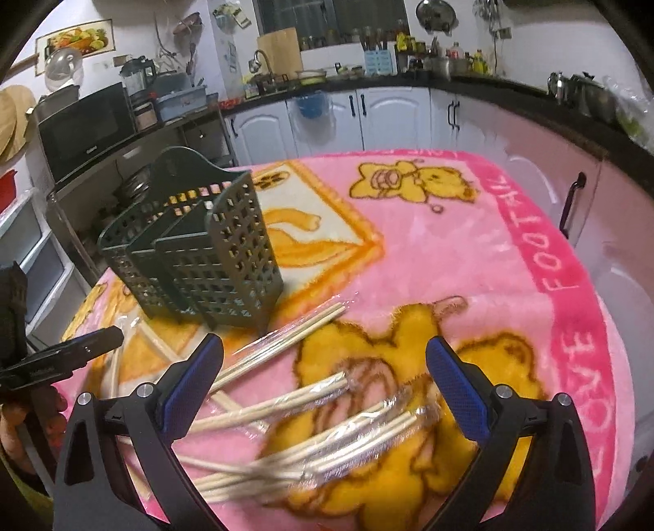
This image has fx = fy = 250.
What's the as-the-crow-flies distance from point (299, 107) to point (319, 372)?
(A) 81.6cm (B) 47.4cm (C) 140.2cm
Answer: C
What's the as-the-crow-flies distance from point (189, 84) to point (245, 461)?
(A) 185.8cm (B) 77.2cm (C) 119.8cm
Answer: A
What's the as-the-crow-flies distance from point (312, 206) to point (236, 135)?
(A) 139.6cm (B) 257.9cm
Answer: A
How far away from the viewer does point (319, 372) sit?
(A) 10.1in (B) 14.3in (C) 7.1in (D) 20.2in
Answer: C
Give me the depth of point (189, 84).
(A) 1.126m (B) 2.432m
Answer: A
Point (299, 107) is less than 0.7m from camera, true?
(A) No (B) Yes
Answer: A
